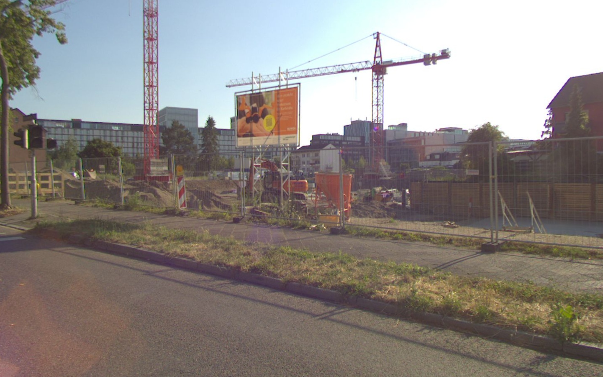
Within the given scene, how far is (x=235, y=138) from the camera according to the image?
1588 centimetres

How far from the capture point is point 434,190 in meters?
43.8

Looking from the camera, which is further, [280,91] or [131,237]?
[280,91]

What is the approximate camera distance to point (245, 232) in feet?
32.5

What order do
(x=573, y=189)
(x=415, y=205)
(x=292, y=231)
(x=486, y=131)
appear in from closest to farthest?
(x=292, y=231) → (x=573, y=189) → (x=486, y=131) → (x=415, y=205)

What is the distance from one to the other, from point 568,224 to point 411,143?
31.1 metres

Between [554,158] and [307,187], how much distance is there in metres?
25.0

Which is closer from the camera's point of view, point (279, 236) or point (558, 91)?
point (279, 236)

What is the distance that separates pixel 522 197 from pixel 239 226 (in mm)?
35369

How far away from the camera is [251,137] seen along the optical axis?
15456mm

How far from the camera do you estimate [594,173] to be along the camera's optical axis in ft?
123

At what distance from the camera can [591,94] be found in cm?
4971

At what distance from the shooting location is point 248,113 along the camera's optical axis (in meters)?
15.5

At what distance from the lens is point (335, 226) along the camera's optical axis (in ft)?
34.5

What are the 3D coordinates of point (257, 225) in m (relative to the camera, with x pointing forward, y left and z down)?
(11.16, 1.18, 0.96)

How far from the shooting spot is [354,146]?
953cm

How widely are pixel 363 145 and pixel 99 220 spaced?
26.0 feet

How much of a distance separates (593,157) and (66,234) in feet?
135

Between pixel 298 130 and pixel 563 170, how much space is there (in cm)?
3419

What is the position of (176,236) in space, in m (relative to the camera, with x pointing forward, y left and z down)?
(9.26, 2.77, 1.02)

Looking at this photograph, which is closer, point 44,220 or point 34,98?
point 44,220

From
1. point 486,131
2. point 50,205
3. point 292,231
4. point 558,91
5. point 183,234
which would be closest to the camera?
point 183,234

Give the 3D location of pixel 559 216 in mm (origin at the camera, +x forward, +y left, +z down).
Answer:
(36966, -22610, 2399)
